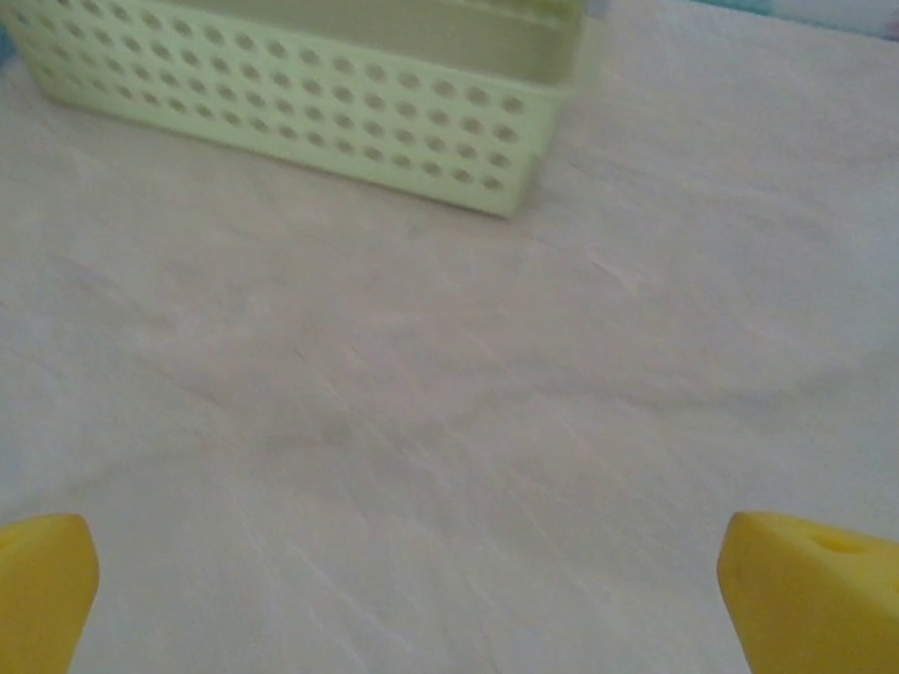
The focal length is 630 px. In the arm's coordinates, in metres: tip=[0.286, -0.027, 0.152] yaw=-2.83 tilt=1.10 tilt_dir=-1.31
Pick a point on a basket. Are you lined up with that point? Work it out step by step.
Basket: at (300, 104)
Where the gripper would land if lowered straight down: (360, 670)
Gap right in the image: about -0.039 m
Gap up in the image: about 0.223 m
Image right, in the arm's axes = (cos(yaw), sin(yaw)) = (cos(-2.83), sin(-2.83)) = (-0.952, -0.307)
Image up, in the arm's axes = (-sin(yaw), cos(yaw)) = (0.307, -0.952)
Move = gap right * image right + gap up * image up = -0.039 * (-0.952, -0.307) + 0.223 * (0.307, -0.952) = (0.106, -0.200) m
Goal = tip + move = (0.286, -0.027) + (0.106, -0.200) = (0.392, -0.227) m
Length of the move = sqrt(0.106^2 + (-0.200)^2) = 0.226 m
Lined up (within 0.02 m)? 0.226 >= 0.02, so no
